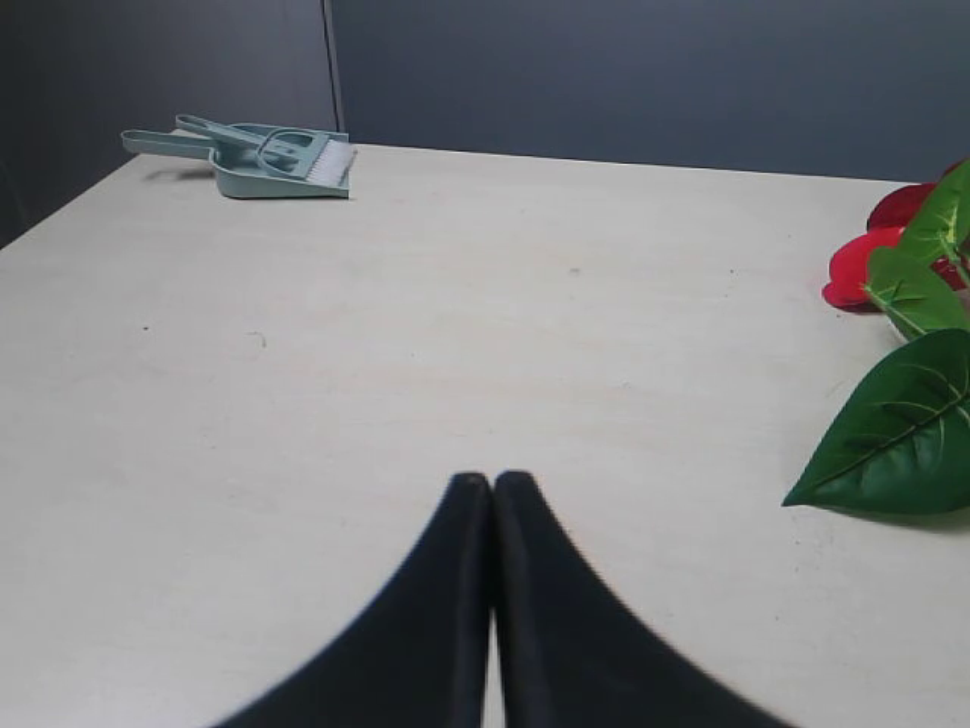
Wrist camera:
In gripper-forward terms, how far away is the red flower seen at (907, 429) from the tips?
7.8 inches
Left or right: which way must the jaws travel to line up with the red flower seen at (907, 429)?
right
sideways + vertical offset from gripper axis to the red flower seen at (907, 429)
7.4 inches right, then 3.4 inches down
